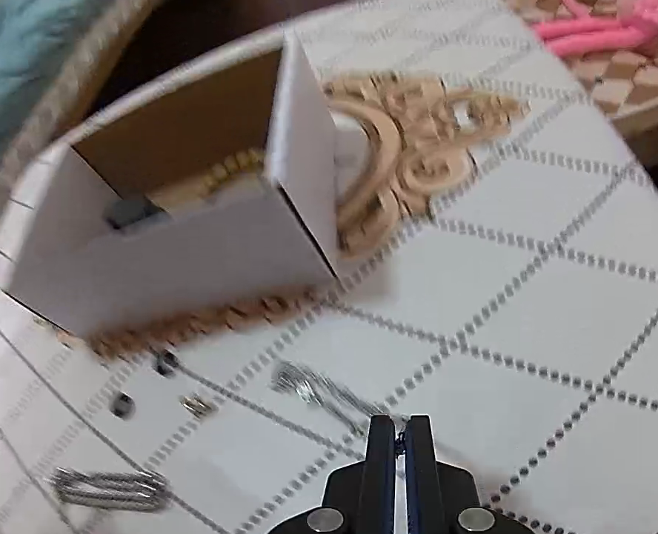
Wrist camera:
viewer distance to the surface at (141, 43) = 195 cm
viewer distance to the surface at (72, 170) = 28 cm
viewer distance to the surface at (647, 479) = 12 cm
